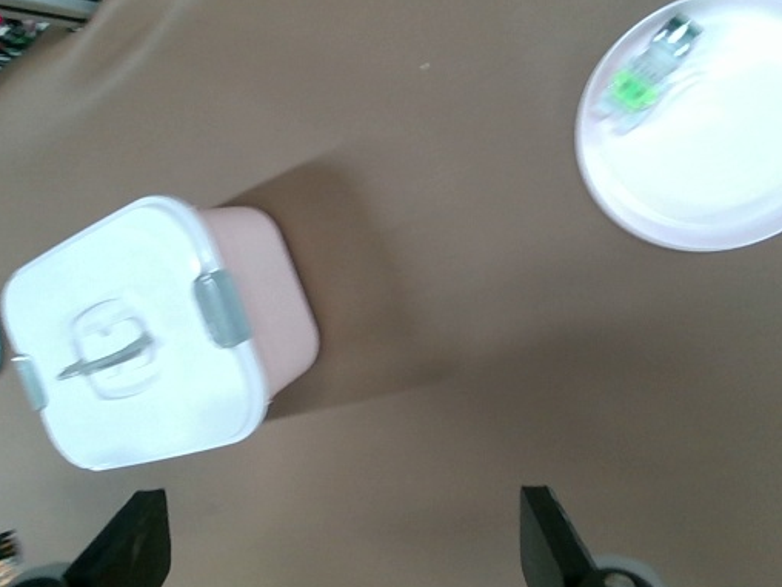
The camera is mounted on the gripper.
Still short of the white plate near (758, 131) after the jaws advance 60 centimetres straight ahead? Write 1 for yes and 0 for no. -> 0
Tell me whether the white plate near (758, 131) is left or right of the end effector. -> right
